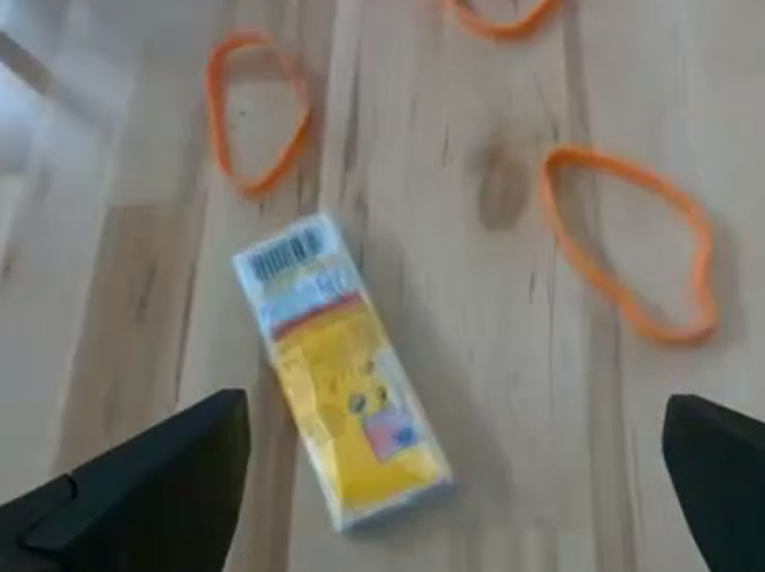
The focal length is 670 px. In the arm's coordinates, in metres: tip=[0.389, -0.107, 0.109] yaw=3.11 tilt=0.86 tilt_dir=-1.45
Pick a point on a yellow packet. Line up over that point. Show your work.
Yellow packet: pixel (364, 432)
Spot straight below the gripper: (487, 535)
Error right in the picture ≈ -0.032 m
Error up in the picture ≈ 0.027 m
Picture right, in the arm's axes = (cos(yaw), sin(yaw)) = (cos(3.11), sin(3.11)) = (-1.000, 0.032)
Picture up, in the arm's axes = (-sin(yaw), cos(yaw)) = (-0.032, -1.000)
Move = error right × picture right + error up × picture up = -0.032 × (-1.000, 0.032) + 0.027 × (-0.032, -1.000) = (0.031, -0.028) m
New position = tip + move = (0.389, -0.107) + (0.031, -0.028) = (0.420, -0.135) m
Distance to move = √(0.031² + (-0.028)²) = 0.042 m
Lined up to begin with (within 0.02 m)? 0.042 ≥ 0.02, so no
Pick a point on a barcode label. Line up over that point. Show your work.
Barcode label: pixel (296, 248)
Spot straight below the gripper: (487, 535)
Error right in the picture ≈ -0.055 m
Error up in the picture ≈ 0.087 m
Picture right, in the arm's axes = (cos(yaw), sin(yaw)) = (cos(3.11), sin(3.11)) = (-1.000, 0.032)
Picture up, in the arm's axes = (-sin(yaw), cos(yaw)) = (-0.032, -1.000)
Move = error right × picture right + error up × picture up = -0.055 × (-1.000, 0.032) + 0.087 × (-0.032, -1.000) = (0.052, -0.089) m
New position = tip + move = (0.389, -0.107) + (0.052, -0.089) = (0.441, -0.196) m
Distance to move = √(0.052² + (-0.089)²) = 0.103 m
Lined up to begin with (within 0.02 m)? 0.103 ≥ 0.02, so no
